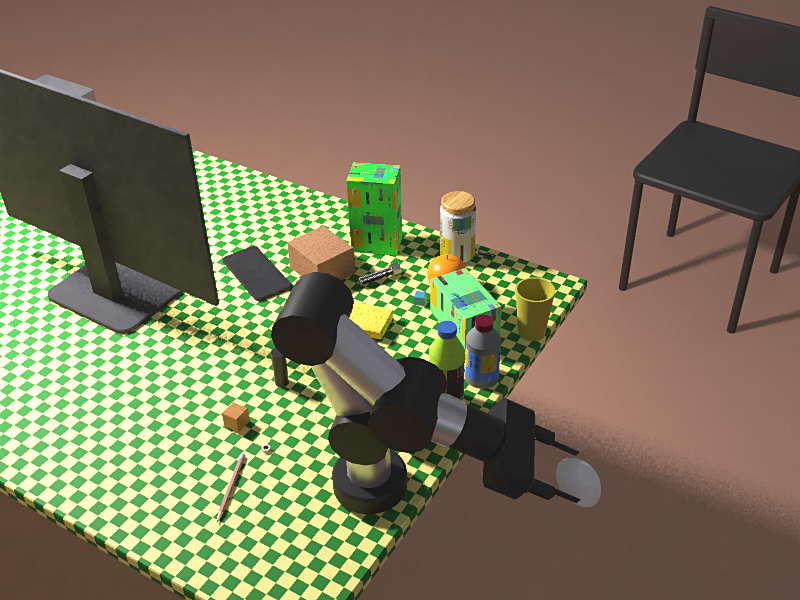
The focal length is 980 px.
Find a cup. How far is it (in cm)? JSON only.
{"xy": [533, 307], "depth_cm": 168.5}
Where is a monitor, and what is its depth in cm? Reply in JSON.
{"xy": [106, 201], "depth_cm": 171.4}
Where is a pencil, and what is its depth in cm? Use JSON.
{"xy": [230, 486], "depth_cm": 149.1}
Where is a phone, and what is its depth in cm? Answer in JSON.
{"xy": [256, 273], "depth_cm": 190.2}
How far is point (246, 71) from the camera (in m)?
4.657
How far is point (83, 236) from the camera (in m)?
1.770
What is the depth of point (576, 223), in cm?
362.5
